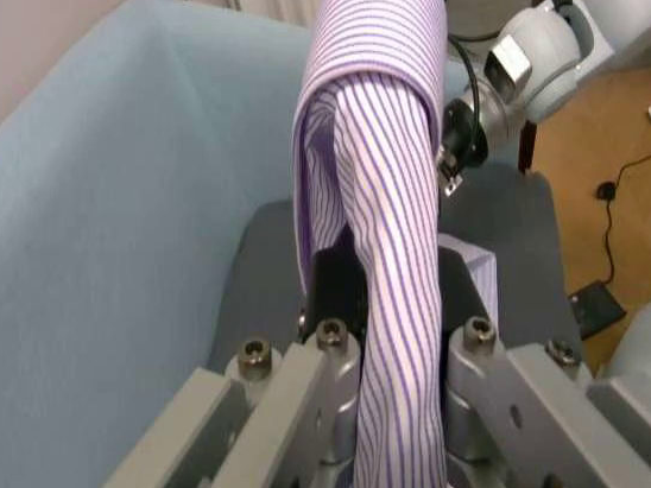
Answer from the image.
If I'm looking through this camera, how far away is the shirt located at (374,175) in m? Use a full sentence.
In this image, the depth of the shirt located at (374,175) is roughly 0.111 metres.
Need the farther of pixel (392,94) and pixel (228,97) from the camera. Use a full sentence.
Between pixel (392,94) and pixel (228,97), the more distant from the lens is pixel (228,97).
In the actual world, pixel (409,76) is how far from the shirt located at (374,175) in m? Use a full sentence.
The shirt located at (374,175) lies at a distance from pixel (409,76) of about 0.026 metres.
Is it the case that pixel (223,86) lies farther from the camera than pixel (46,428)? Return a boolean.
True
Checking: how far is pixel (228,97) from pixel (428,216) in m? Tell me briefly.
Straight-line distance, pixel (228,97) to pixel (428,216): 0.671 metres.
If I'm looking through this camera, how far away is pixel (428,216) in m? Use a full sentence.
Looking through the camera, pixel (428,216) is about 0.110 metres away.
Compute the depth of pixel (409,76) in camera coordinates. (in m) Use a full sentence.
The camera is separated from pixel (409,76) by 0.115 metres.
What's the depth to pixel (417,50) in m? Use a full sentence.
Along the camera's viewing axis, pixel (417,50) is 0.120 metres out.
